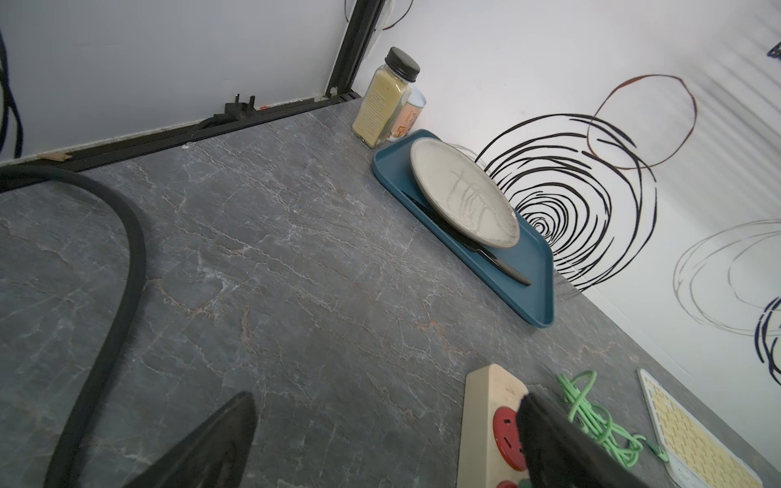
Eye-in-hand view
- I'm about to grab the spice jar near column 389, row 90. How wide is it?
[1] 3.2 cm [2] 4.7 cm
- [2] 4.7 cm
